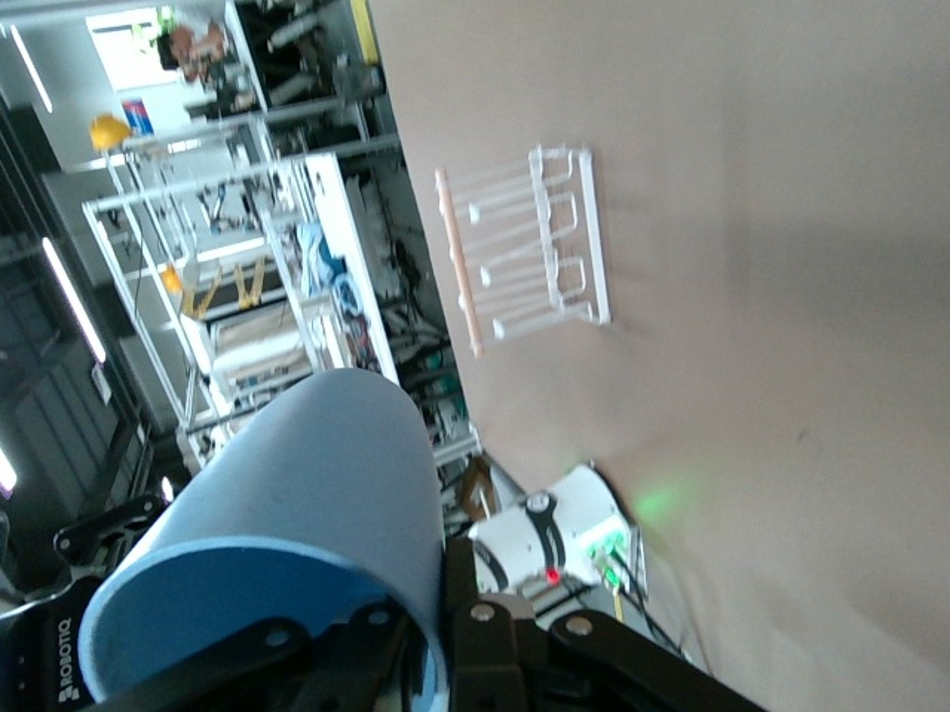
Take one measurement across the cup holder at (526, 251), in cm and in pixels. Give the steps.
Actual size ≈ 20.4 cm
Edge pixels: (451, 263), (600, 234)
Apparent size = sqrt((600 - 451)^2 + (263 - 234)^2) = 152 px
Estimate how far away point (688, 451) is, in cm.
74.3
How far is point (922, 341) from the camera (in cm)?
41.9
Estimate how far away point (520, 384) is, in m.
1.231
